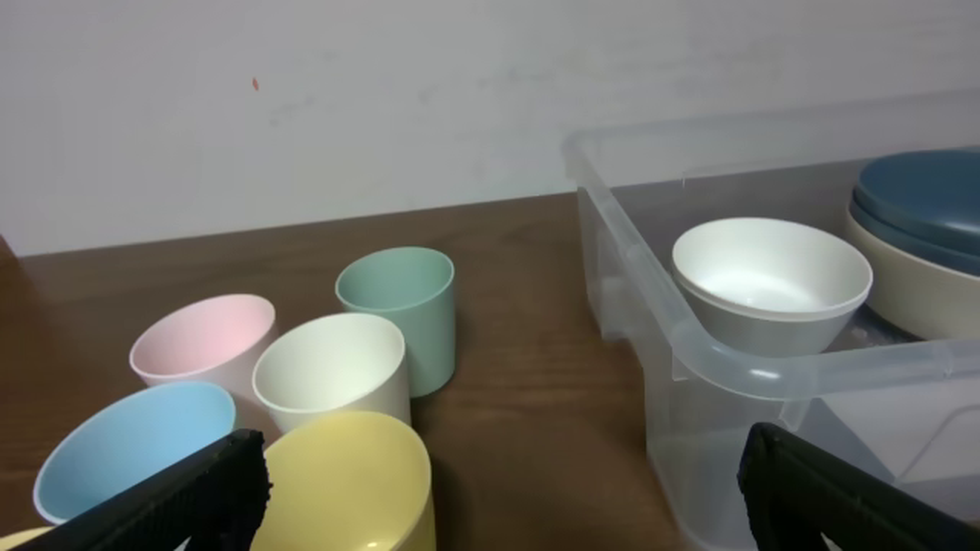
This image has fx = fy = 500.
Q: Does the bowl at pixel (x=924, y=297) fall inside a 23 cm radius around the gripper's fingertips?
[A] No
[B] Yes
A: [A]
Q: moving the gripper right: does that increase its distance from the yellow cup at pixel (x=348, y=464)?
[A] No
[B] Yes
A: [B]
Q: Given the yellow cup, is the bowl at pixel (x=924, y=297) down or up from it in the picture?
[A] up
[B] down
A: [A]
